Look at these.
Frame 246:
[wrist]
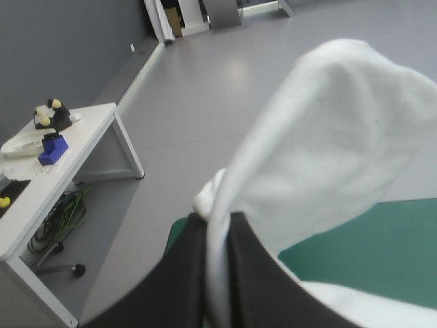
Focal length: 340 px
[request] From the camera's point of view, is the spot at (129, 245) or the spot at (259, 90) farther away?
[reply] The spot at (259, 90)
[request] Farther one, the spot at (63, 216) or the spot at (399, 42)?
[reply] The spot at (399, 42)
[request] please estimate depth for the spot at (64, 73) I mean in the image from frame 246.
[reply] 3.40 meters
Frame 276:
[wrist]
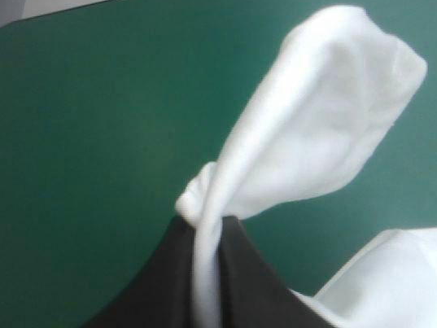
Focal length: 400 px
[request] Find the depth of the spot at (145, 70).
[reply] 0.36 meters
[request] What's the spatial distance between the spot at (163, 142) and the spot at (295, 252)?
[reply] 0.13 meters
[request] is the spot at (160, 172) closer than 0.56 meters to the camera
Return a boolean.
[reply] True
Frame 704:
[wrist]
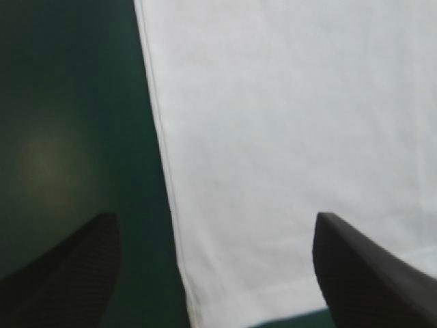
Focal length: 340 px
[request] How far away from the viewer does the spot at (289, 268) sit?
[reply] 0.22 meters
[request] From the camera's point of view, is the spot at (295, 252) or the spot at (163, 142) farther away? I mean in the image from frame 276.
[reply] The spot at (163, 142)
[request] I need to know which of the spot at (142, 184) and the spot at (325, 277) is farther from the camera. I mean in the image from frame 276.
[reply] The spot at (142, 184)
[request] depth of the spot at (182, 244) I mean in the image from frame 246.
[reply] 0.09 meters
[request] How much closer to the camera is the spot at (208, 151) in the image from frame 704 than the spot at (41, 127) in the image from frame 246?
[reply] 1.86 meters
